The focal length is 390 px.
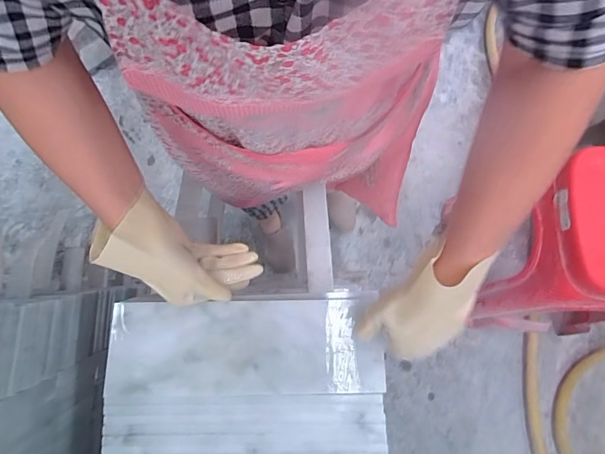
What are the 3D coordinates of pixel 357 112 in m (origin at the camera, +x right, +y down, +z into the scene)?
(0.050, -0.104, 0.354)

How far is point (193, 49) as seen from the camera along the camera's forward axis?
7.60 inches

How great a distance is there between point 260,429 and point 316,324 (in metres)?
0.125

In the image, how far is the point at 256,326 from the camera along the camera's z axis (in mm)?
441

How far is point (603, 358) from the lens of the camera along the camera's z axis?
1.091 m

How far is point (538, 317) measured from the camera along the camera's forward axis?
3.600 feet

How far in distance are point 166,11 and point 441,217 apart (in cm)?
110.7

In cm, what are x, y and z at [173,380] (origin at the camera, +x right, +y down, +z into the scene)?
(-14.0, 16.6, 42.1)

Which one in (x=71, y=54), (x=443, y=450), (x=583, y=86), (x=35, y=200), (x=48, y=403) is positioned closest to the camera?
(x=583, y=86)

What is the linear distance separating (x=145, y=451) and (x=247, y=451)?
0.111 meters

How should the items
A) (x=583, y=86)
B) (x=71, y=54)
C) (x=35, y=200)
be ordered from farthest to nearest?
(x=35, y=200), (x=71, y=54), (x=583, y=86)

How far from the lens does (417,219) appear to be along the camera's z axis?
118.4 cm

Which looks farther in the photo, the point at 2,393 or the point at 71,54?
the point at 2,393

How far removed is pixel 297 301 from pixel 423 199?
0.865 metres

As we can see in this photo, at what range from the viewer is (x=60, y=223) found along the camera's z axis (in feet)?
3.031

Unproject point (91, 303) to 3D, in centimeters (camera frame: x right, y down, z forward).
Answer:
(-33.6, 12.2, 62.0)

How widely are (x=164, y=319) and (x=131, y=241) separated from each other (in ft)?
0.386

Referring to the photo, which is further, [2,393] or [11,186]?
[11,186]

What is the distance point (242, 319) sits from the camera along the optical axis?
0.442 metres

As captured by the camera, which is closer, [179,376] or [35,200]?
[179,376]

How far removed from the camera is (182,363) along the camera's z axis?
424 mm

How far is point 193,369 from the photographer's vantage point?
42.4cm

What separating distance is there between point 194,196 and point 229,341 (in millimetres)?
308
